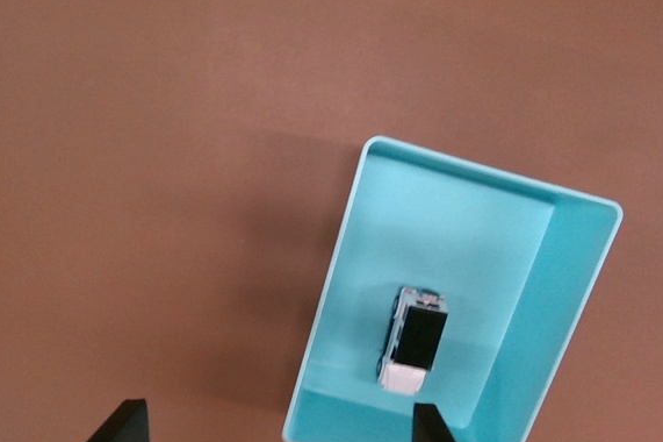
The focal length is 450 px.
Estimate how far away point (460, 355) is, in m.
0.537
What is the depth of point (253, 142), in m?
0.491
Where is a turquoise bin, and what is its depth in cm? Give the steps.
Pixel: (513, 246)
Edge pixels: (324, 287), (561, 355)
Apparent size = √((561 - 324)² + (355 - 287)²) = 247 px
Real size ≈ 25.2 cm
Depth = focal length · real size / apparent size = 450 · 25.2 / 247 = 45.9 cm
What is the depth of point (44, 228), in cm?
52.0
